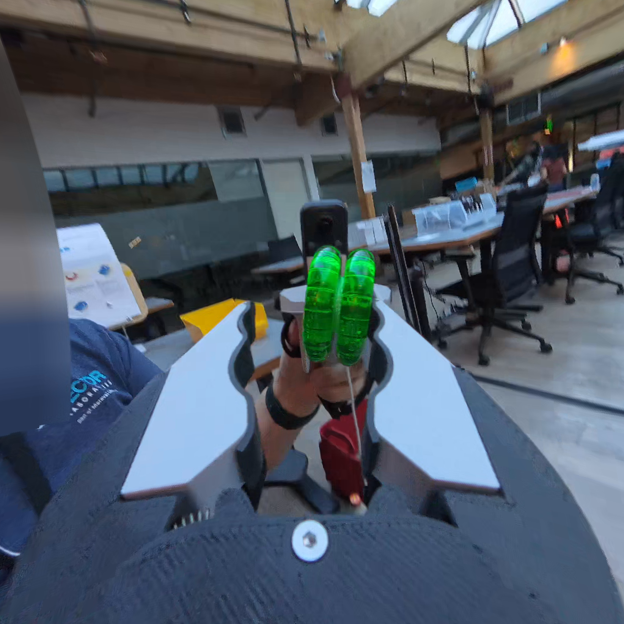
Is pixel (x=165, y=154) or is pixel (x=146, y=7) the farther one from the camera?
pixel (x=165, y=154)
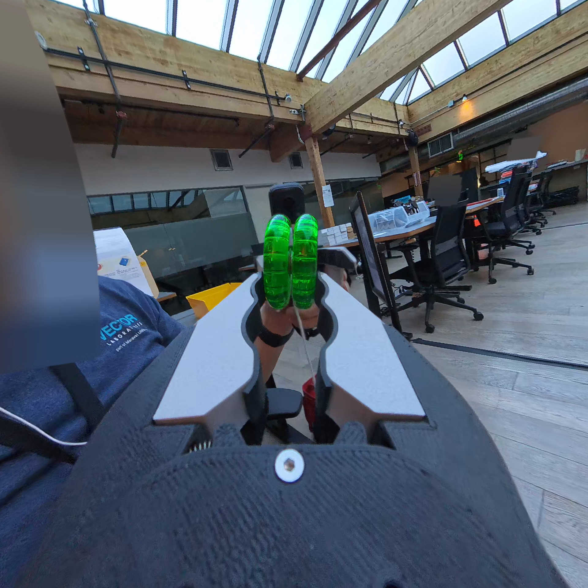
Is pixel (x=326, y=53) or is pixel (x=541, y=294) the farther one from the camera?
pixel (x=326, y=53)
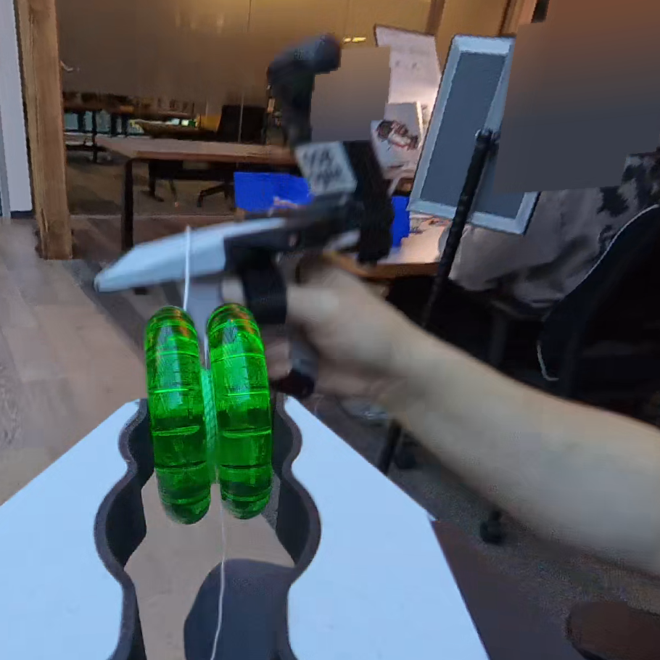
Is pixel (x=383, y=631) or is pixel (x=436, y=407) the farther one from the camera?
pixel (x=436, y=407)
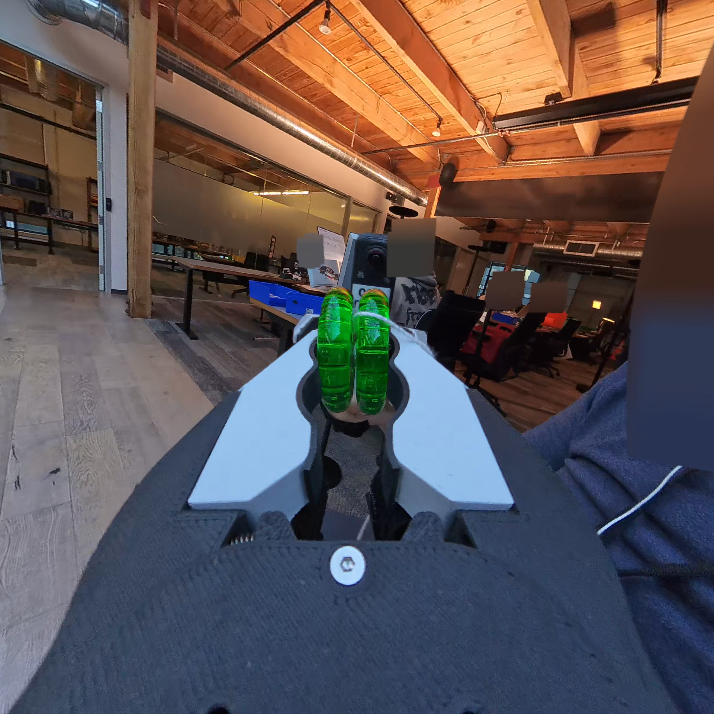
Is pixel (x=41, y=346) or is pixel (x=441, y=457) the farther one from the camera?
pixel (x=41, y=346)
